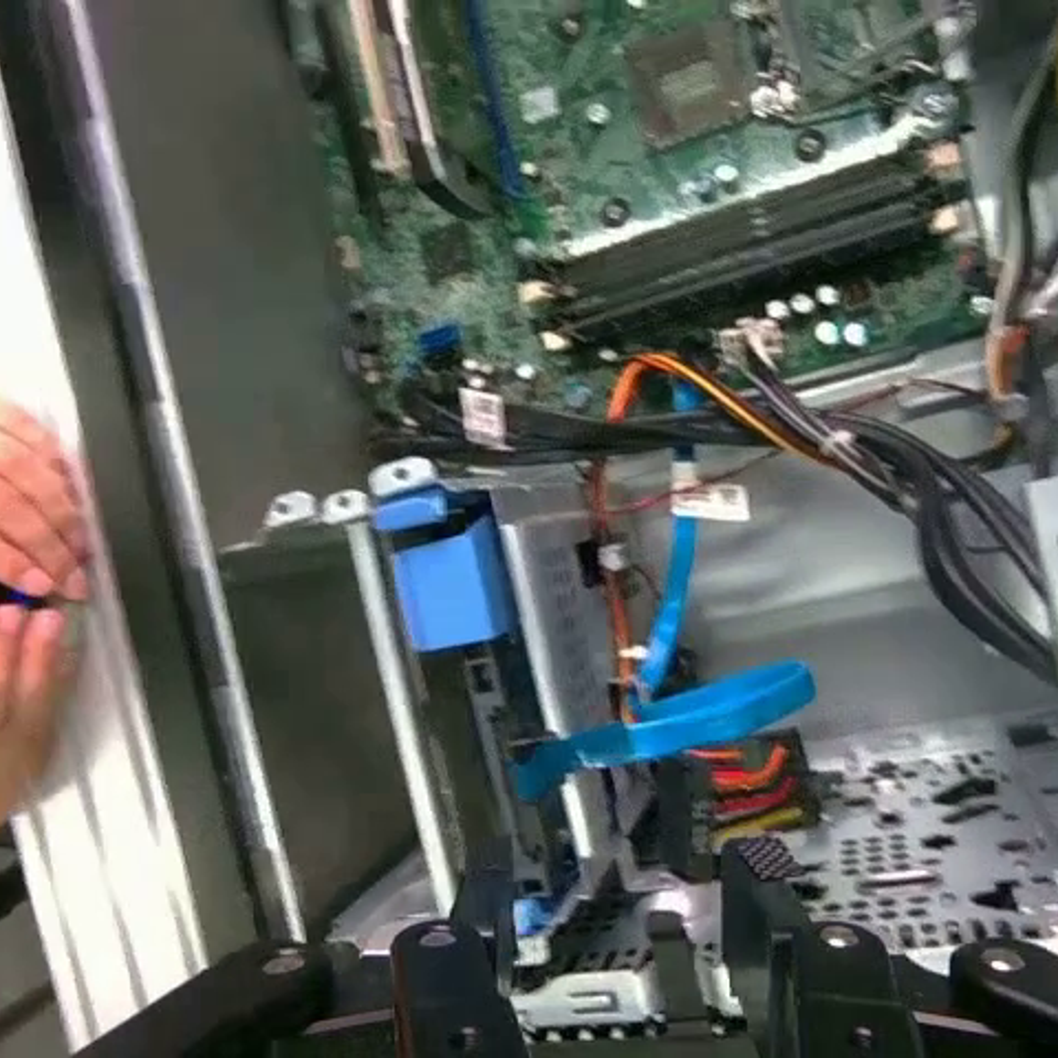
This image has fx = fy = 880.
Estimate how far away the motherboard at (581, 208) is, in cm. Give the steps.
Real size ~ 25.4 cm
Endpoints: (331, 208), (970, 208)
Apparent size = 970 - 331 = 639 px
Distance = focal length * real size / apparent size = 880 * 25.4 / 639 = 35.0 cm
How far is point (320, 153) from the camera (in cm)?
37.7
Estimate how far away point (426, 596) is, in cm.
22.1
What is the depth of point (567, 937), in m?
0.23
